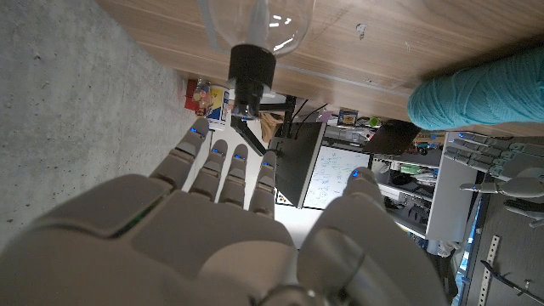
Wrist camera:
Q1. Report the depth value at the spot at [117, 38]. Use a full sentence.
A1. From the viewpoint of this photo, the spot at [117, 38] is 17.7 in away.

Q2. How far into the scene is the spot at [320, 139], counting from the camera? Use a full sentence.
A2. Looking through the camera, the spot at [320, 139] is about 32.2 in away.

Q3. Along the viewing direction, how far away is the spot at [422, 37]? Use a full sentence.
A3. From where the picture was taken, the spot at [422, 37] is about 12.3 in away.

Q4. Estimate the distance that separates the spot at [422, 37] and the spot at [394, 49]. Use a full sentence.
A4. From the spot at [422, 37] to the spot at [394, 49] it is 1.9 in.

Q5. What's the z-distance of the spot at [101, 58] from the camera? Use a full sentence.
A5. The camera's distance to the spot at [101, 58] comes out to 16.0 in.

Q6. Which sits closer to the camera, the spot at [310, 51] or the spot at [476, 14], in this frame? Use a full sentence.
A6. Of the spot at [476, 14] and the spot at [310, 51], the one nearer the lens is the spot at [476, 14].

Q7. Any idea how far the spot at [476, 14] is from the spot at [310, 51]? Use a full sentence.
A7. The spot at [476, 14] and the spot at [310, 51] sit about 9.8 in from each other.

